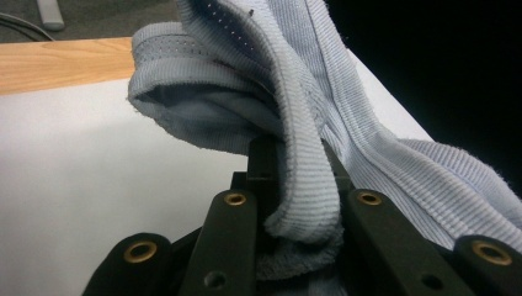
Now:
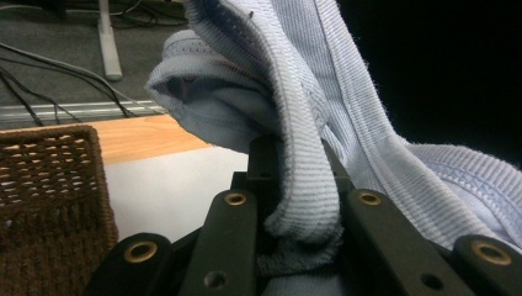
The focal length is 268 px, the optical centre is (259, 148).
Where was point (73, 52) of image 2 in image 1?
out of view
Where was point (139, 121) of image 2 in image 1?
[35, 47]
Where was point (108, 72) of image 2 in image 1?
[46, 20]
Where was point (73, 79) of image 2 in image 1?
[0, 28]
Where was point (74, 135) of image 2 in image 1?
out of view
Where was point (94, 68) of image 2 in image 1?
[27, 15]
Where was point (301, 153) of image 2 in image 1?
moved
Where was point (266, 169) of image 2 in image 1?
on the gripper
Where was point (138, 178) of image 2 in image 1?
[20, 116]
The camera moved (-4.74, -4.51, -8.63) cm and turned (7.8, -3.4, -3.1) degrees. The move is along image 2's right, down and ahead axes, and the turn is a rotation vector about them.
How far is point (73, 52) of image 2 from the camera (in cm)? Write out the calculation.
Match in image 1: out of view, so can't triangulate
Depth ≈ 132.4 cm
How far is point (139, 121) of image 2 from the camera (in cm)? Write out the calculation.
Match in image 1: (35, 47)
Lens distortion: small
With the camera's turn undone = (35, 47) rotated by (-7.8, 3.4, 3.1) degrees = (73, 80)
Disparity in x = 73 − 139 = -66 px
Pixels from centre = 73 − 259 = -186 px
Depth = (focal length × move right − pixels from centre × move ahead) / disparity = (268 × (-4.74) − (-186) × (-8.63)) / (-66) = (-1270.32 − 1605.18) / (-66) = -2875.5 / (-66) = 43.6 cm
